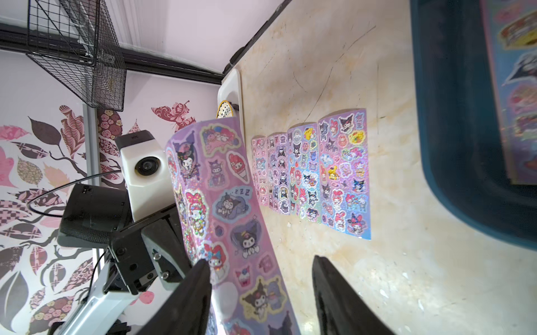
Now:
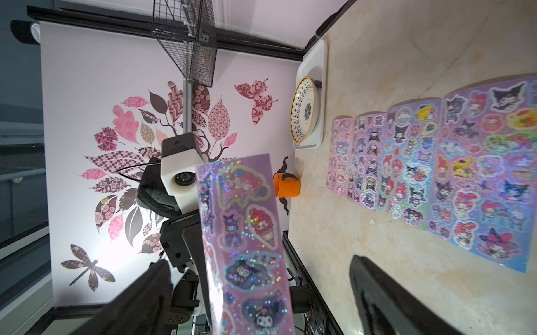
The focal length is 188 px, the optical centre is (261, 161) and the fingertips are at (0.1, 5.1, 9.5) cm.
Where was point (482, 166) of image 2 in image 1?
[342, 171]
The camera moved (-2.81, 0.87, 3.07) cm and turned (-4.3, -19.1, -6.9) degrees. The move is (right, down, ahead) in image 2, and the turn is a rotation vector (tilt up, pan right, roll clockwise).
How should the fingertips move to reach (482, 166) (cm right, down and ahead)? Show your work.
Same point in image 1: (342, 171)
Lens distortion: small
Without the rotation = (342, 171) rotated by (4.3, 19.1, 6.9) degrees = (430, 174)
Parallax in x = 430 − 482 = -52 px
Pixels from centre = 430 − 261 = 169 px
Depth = (focal length × move right − pixels from centre × move ahead) ÷ parallax = (188 × (-2.81) − 169 × 3.07) ÷ (-52) = (-528.28 − 518.83) ÷ (-52) = -1047.11 ÷ (-52) = 20.1 cm
Right of the camera = (x − centre x) × depth ÷ focal length = (482 − 261) × 20.1 ÷ 188 = 23.6 cm
Down from the camera = (y − centre y) × depth ÷ focal length = (166 − 161) × 20.1 ÷ 188 = 0.5 cm
From the fingertips = (right, down, depth) − fingertips = (23.6, 0.5, 20.1) − (0.1, 5.1, 9.5) = (23.5, -4.6, 10.6) cm
Between the fingers? no
